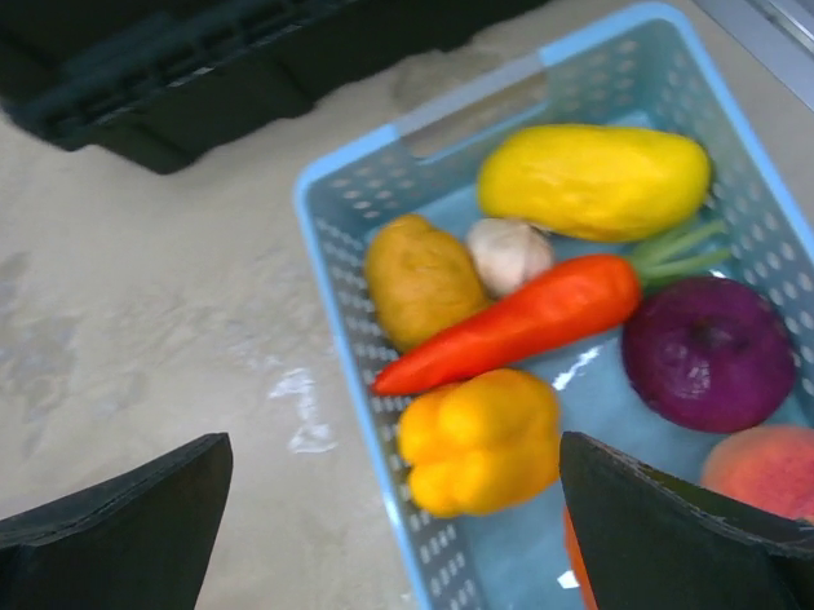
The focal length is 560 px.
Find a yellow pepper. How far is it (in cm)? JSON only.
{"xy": [480, 432], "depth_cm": 24.8}
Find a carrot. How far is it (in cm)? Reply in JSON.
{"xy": [582, 299], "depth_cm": 28.0}
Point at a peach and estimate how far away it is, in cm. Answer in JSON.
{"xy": [783, 468], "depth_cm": 23.0}
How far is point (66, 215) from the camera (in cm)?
46.6
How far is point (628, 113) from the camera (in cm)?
32.9
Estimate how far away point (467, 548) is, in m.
0.319
